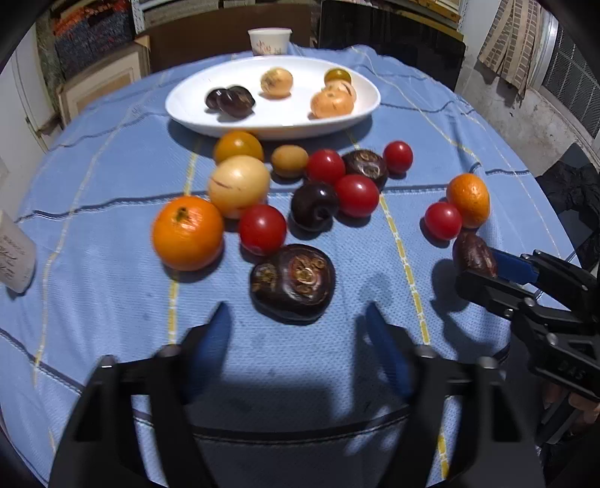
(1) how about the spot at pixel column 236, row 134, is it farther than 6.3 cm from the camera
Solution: Yes
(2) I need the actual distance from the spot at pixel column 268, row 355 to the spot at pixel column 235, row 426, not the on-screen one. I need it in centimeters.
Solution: Just about 4.7 cm.
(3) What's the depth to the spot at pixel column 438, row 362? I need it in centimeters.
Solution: The camera is 6.4 cm from the spot at pixel column 438, row 362.
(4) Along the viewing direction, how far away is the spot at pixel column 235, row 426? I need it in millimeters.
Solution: Roughly 94 mm from the viewpoint.
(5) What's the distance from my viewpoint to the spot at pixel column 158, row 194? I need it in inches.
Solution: Maybe 6.6 in.
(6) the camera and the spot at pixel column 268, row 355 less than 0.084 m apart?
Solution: No
